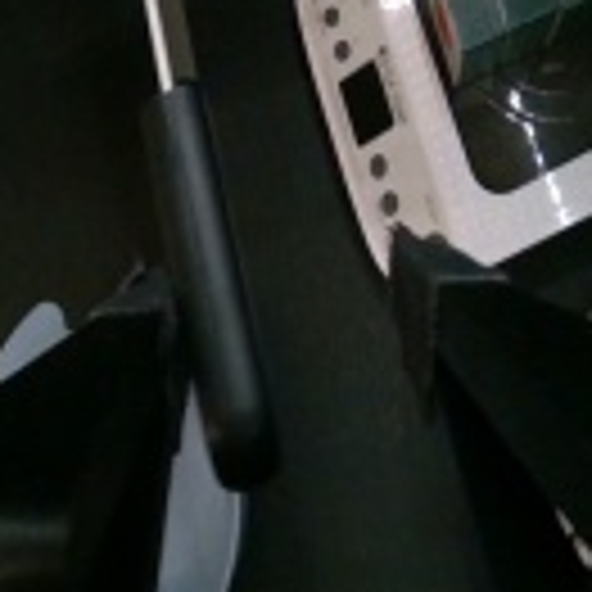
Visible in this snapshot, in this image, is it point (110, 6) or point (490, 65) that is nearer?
point (490, 65)

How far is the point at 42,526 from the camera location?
0.238ft

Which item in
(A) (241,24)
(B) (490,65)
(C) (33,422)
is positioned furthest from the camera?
(A) (241,24)

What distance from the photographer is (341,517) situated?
0.361 m

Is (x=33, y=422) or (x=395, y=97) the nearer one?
(x=33, y=422)

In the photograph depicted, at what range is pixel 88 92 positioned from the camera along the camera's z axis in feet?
1.306

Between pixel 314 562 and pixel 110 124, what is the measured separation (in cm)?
20.7

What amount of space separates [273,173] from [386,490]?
0.436 feet

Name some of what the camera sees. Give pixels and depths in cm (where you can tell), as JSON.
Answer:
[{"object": "black handle", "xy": [219, 296]}, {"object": "dark panel", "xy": [540, 42], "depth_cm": 31.9}]

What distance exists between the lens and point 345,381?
0.364m

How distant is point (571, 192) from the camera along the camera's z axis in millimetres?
326

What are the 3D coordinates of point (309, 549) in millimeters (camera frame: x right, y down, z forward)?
(6, 92, 362)

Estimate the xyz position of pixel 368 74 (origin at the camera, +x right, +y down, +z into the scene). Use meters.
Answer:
(0.036, -0.083, 0.348)

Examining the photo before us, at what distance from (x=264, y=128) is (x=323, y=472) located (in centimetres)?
13.7

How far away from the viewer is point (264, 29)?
383mm

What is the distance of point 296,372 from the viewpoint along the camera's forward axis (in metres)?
0.369

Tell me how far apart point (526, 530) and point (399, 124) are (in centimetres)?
24.6

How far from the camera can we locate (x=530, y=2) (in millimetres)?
297
